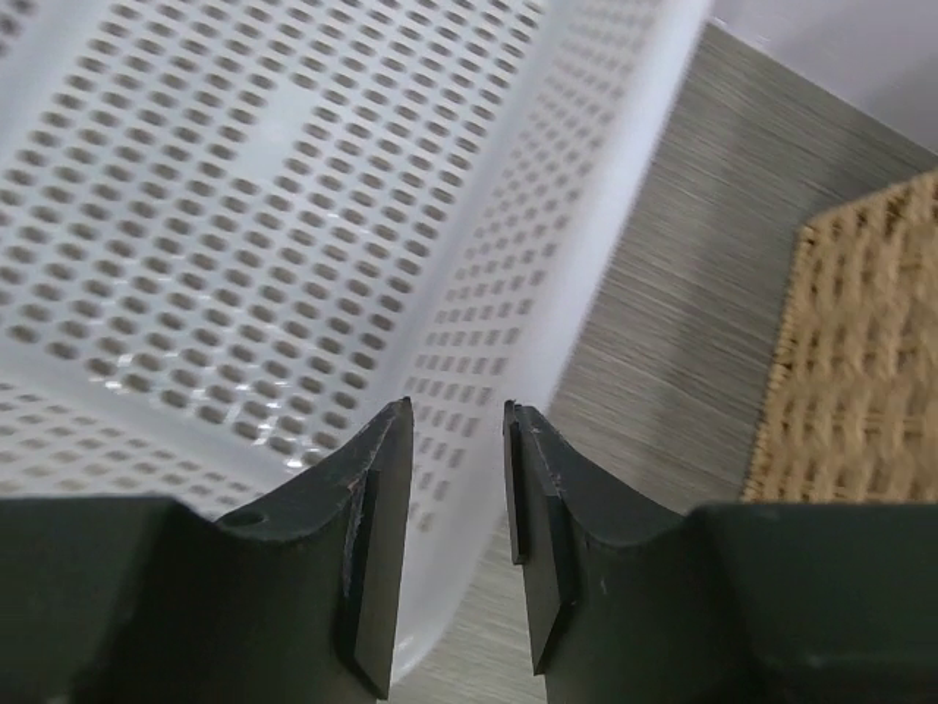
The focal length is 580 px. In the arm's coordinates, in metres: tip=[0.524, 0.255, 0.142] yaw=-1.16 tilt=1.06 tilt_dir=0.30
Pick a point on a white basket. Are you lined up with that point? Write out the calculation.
White basket: at (220, 220)
Where the gripper would land, going straight down: (440, 427)
Offset right in the image ≈ -0.087 m
Offset up in the image ≈ 0.089 m
Image right, in the arm's axes = (cos(yaw), sin(yaw)) = (cos(-1.16), sin(-1.16)) = (0.399, -0.917)
Image up, in the arm's axes = (-sin(yaw), cos(yaw)) = (0.917, 0.399)
Move = offset right * image right + offset up * image up = -0.087 * (0.399, -0.917) + 0.089 * (0.917, 0.399) = (0.047, 0.115) m
Goal = tip + move = (0.524, 0.255) + (0.047, 0.115) = (0.571, 0.370) m
Length of the move = sqrt(0.047^2 + 0.115^2) = 0.124 m
Lined up (within 0.02 m)? 0.124 >= 0.02, so no
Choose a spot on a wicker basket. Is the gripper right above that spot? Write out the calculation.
Wicker basket: at (865, 338)
Where the gripper would land, going straight down: (440, 427)
Offset right in the image ≈ 0.189 m
Offset up in the image ≈ 0.042 m
Image right, in the arm's axes = (cos(yaw), sin(yaw)) = (cos(-1.16), sin(-1.16)) = (0.399, -0.917)
Image up, in the arm's axes = (-sin(yaw), cos(yaw)) = (0.917, 0.399)
Move = offset right * image right + offset up * image up = 0.189 * (0.399, -0.917) + 0.042 * (0.917, 0.399) = (0.114, -0.157) m
Goal = tip + move = (0.524, 0.255) + (0.114, -0.157) = (0.638, 0.098) m
Length of the move = sqrt(0.114^2 + (-0.157)^2) = 0.194 m
Lined up (within 0.02 m)? 0.194 >= 0.02, so no
